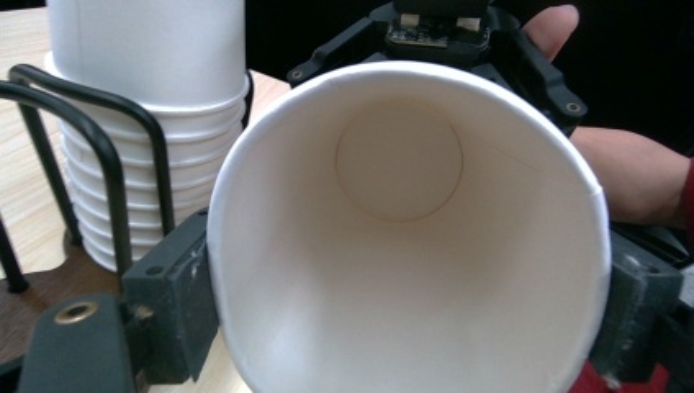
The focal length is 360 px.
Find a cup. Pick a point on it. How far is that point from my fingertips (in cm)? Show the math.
Where the fingertips would meet: pixel (377, 220), depth ≈ 11.4 cm
Cup: pixel (401, 246), depth ≈ 14.0 cm
Ahead = object depth - fingertip depth = 14.0 - 11.4 = 2.6 cm
Right of the fingertips ≈ 1.2 cm
Down from the fingertips ≈ 1.2 cm
Total distance = sqrt(ahead^2 + right^2 + down^2) = sqrt(2.6^2 + 1.2^2 + 1.2^2) = 3.1 cm
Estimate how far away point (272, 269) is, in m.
0.09
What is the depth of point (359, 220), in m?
0.15
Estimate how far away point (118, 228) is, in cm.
14.3
